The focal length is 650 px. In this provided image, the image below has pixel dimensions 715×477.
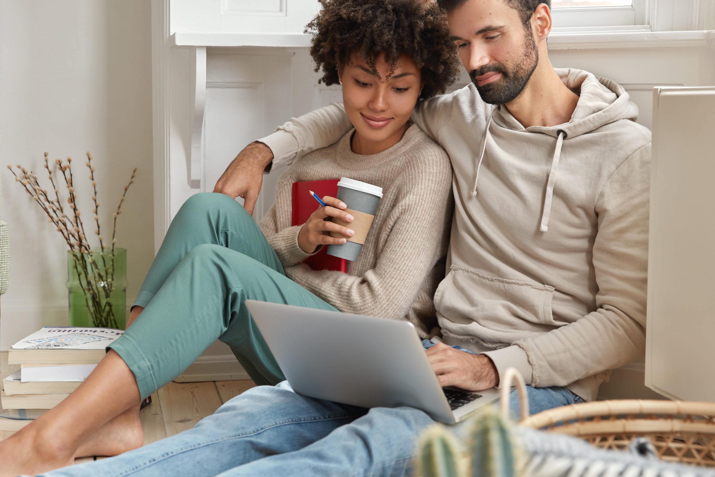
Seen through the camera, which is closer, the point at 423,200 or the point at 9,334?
the point at 423,200

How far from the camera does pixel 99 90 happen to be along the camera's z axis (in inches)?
88.9

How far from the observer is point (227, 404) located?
3.76ft

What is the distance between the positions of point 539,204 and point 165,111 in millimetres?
1158

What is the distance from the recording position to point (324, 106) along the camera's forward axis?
1.83 metres

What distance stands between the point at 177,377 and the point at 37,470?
0.94 meters

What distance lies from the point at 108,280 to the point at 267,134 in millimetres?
749

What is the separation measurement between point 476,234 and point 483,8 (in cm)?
47

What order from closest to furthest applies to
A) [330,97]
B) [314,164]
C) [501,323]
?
1. [501,323]
2. [314,164]
3. [330,97]

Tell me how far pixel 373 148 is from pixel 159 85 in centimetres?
83

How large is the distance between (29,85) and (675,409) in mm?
2191

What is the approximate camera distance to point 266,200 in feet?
6.56

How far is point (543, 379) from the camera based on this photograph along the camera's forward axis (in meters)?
1.17

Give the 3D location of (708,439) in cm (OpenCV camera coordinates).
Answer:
(44, 25, 83)

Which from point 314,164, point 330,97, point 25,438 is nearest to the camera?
point 25,438

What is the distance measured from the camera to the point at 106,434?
3.99 ft

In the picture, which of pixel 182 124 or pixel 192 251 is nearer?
pixel 192 251

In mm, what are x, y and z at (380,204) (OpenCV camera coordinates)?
(52, -80, 1520)

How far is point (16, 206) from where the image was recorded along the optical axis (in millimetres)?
2246

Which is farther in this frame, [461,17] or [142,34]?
[142,34]

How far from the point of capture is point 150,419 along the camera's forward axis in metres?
1.67

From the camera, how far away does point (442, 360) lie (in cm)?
110

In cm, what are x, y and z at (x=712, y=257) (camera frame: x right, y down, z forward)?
(52, 3, 95)
